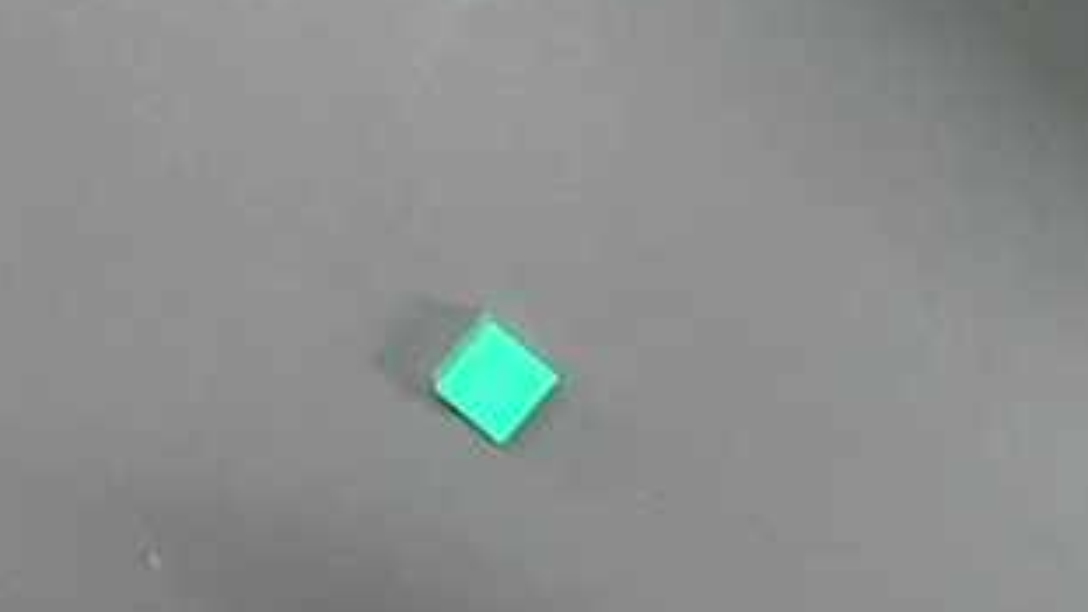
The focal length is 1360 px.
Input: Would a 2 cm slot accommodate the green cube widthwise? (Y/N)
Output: N
